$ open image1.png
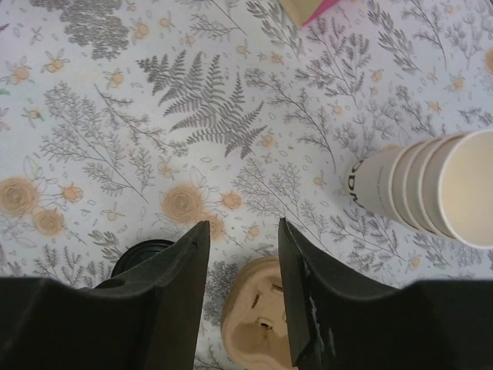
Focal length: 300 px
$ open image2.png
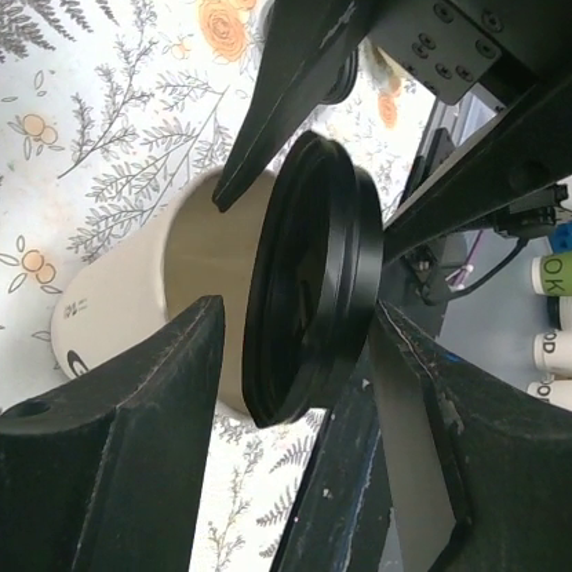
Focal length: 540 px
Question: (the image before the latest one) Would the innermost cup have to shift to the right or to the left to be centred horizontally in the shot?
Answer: left

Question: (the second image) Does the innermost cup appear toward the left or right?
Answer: left

